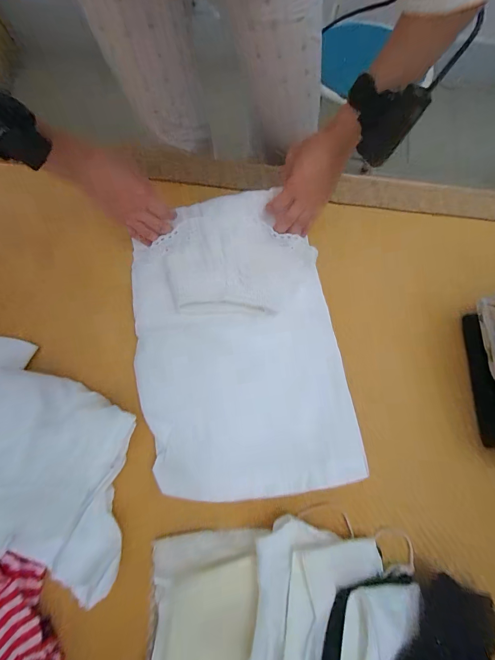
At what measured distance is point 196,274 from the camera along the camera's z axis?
422mm

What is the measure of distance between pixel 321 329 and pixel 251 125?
403 mm

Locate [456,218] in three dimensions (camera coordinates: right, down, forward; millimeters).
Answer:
(348, -186, 479)

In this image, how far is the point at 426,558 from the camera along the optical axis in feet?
1.196

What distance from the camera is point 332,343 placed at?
41.3 cm

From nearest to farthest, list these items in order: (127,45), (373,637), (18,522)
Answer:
(373,637)
(18,522)
(127,45)

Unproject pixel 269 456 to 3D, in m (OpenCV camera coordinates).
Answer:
(0.028, 0.162, 0.370)

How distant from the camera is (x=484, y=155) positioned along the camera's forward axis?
3.938ft

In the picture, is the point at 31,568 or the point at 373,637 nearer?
the point at 373,637

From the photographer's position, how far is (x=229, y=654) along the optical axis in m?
0.303

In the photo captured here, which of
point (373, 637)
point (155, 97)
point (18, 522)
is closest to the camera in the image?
point (373, 637)

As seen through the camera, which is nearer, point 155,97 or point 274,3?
point 274,3

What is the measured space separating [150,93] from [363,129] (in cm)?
33.0

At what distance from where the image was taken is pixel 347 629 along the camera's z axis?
0.300 m

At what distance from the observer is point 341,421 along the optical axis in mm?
376

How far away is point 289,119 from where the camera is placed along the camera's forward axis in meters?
0.489

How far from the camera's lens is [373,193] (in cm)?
49.1

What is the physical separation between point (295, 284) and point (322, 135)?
18.9cm

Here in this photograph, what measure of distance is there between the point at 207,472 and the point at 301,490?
0.117m

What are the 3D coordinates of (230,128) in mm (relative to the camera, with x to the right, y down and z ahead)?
(-31, -371, 532)

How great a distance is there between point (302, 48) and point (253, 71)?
7.5cm

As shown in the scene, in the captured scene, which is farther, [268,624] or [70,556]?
[70,556]

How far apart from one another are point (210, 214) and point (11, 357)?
1.178 feet
